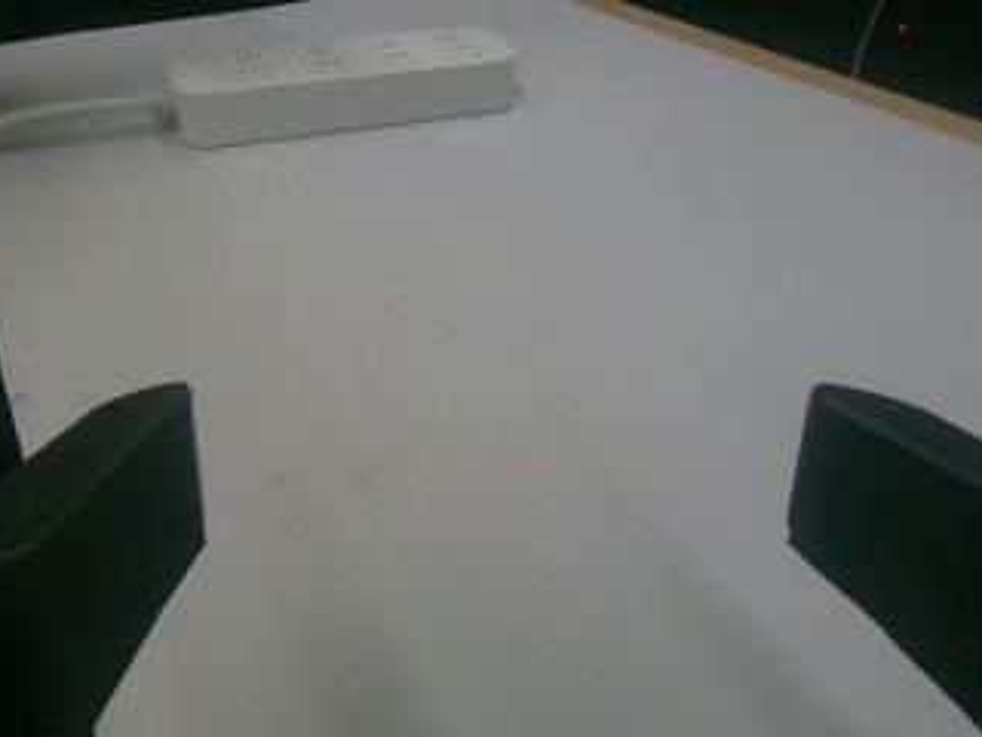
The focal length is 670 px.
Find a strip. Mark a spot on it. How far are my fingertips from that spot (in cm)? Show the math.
Where the fingertips would meet: at (471, 419), depth ≈ 11.2 cm
Strip: at (345, 81), depth ≈ 36.5 cm
Ahead = object depth - fingertip depth = 36.5 - 11.2 = 25.3 cm
Right of the fingertips ≈ -4.9 cm
Down from the fingertips ≈ -16.7 cm
Total distance = √(ahead² + right² + down²) = √(25.3² + (-4.9)² + (-16.7)²) = 30.7 cm
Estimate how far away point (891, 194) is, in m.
0.34
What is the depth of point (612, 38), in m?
0.51
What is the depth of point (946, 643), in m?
0.07
